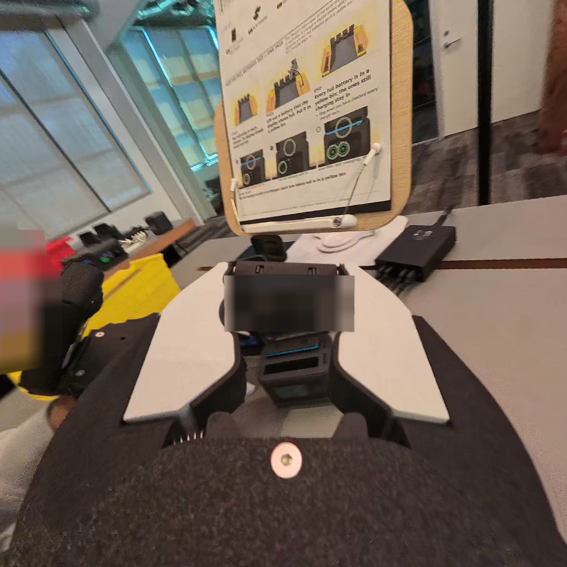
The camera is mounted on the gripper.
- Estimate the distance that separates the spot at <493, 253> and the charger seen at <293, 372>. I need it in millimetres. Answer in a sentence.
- They're about 298 mm apart.
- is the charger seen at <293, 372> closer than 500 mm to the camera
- yep
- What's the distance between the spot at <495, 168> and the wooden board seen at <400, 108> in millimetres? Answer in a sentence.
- I'd say 2401 mm.
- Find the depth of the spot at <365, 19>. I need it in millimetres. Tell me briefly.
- About 263 mm.
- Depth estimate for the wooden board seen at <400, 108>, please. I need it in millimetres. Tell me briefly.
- Depth: 260 mm.
